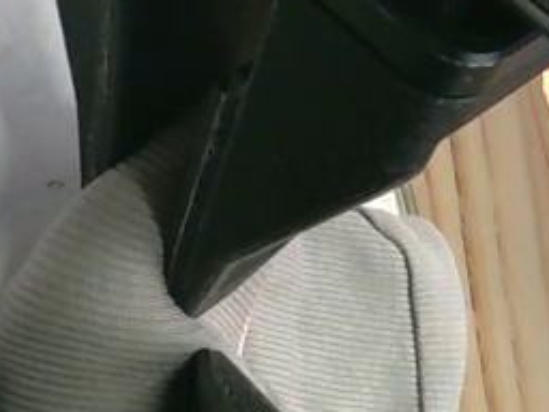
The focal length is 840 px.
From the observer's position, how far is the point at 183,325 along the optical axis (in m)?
0.141

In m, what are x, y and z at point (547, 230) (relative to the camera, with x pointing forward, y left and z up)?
(0.253, -0.075, -0.007)

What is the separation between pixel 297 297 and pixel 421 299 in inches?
1.63

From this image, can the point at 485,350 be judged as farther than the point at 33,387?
Yes

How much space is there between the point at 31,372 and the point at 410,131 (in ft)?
0.266

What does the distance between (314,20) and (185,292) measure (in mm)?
64

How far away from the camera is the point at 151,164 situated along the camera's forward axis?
0.138 metres

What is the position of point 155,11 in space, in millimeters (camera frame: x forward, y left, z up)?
(115, 16, 26)

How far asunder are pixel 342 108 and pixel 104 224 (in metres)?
0.060

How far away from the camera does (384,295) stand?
0.737 ft

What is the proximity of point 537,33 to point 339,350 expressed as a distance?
14.2cm

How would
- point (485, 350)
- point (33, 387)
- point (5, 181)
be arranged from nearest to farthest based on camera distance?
point (33, 387), point (5, 181), point (485, 350)

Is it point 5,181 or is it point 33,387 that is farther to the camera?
point 5,181

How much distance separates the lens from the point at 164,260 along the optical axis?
0.453 ft

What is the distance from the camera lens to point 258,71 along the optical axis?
0.308 ft

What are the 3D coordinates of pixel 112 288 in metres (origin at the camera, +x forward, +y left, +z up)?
(0.133, 0.026, -0.013)

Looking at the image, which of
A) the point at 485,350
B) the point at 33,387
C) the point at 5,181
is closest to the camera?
the point at 33,387

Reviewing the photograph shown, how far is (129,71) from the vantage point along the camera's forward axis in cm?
12.1

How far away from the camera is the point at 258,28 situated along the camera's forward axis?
136 mm

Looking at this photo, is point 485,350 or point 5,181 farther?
point 485,350

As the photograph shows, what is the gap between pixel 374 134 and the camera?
8.5cm

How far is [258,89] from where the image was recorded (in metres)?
0.095
